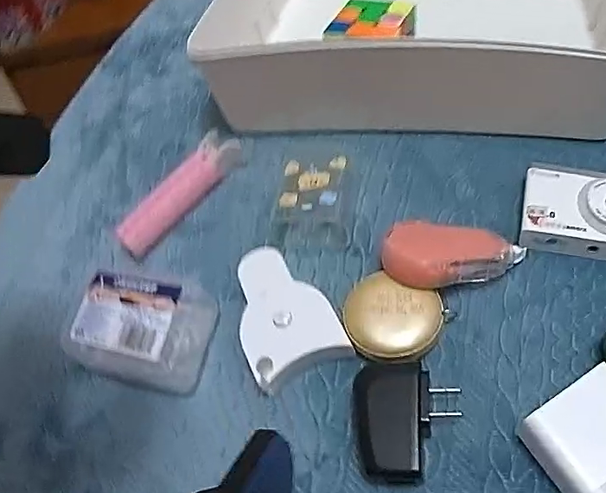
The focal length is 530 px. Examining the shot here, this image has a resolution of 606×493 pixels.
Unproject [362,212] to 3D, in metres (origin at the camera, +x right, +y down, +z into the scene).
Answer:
(0.037, -0.021, 0.336)

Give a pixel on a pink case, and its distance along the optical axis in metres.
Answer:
(443, 253), 0.278 metres

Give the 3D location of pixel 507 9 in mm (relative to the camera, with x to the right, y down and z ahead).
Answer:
(176, -229, 442)

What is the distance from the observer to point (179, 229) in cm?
36.3

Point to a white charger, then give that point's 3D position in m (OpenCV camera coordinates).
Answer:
(587,433), at (0.123, 0.084, 0.202)

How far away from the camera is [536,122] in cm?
32.8

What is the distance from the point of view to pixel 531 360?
0.26 meters

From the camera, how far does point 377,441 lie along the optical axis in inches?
9.18

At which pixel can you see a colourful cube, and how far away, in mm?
(370, 19), 371 mm

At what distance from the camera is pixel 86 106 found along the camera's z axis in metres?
0.49

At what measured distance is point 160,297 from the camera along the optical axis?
0.29m

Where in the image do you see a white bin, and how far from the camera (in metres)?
[421, 99], 0.335 metres

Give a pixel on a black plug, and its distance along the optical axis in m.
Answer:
(392, 430), 0.234 m

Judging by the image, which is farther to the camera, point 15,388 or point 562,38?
point 562,38

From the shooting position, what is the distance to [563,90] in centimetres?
29.8

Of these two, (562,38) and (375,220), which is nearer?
(375,220)

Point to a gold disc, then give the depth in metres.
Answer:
(392, 325), 0.270 metres

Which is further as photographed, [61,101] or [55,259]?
[61,101]

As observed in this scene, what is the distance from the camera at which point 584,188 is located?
0.940ft

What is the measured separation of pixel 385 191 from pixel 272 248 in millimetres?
80

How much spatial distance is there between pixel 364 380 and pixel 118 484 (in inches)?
6.14

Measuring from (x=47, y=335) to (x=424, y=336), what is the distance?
257 millimetres

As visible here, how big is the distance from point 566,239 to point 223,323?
0.21 m
